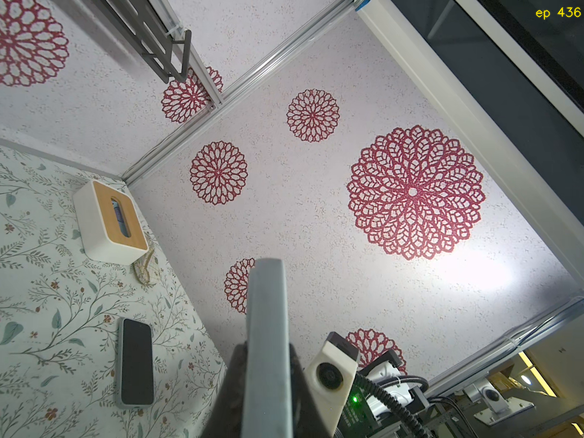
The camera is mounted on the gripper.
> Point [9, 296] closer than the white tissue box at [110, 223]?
Yes
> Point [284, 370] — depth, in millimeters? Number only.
65
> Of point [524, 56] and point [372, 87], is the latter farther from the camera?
No
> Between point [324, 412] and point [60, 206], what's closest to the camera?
point [324, 412]
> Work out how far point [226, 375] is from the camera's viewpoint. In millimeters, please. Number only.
73
